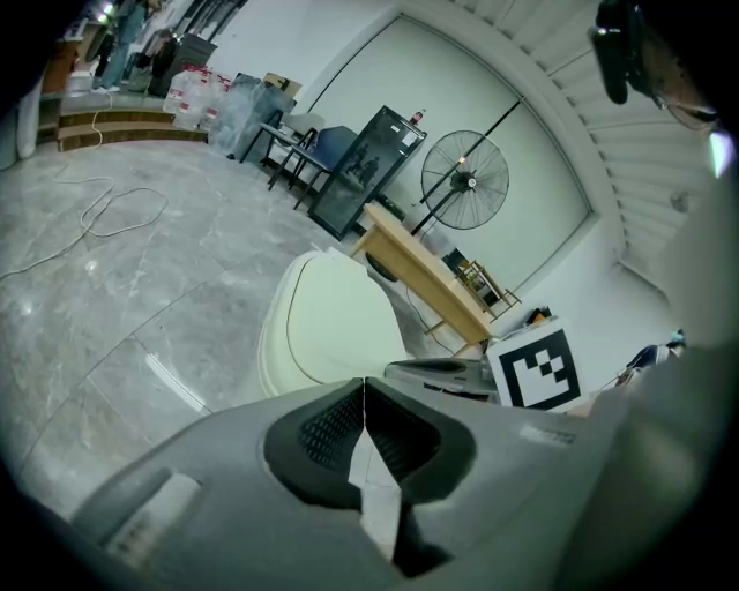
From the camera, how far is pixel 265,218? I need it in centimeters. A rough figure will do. Looks like 95 centimeters.
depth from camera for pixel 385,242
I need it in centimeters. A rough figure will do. Somewhere near 68 centimeters.
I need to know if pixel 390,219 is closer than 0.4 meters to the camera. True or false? False
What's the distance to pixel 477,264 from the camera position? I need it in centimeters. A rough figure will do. Estimated at 172 centimeters.
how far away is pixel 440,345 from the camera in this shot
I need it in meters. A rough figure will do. Roughly 1.40 meters from the viewpoint.
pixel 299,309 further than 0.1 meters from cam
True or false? True
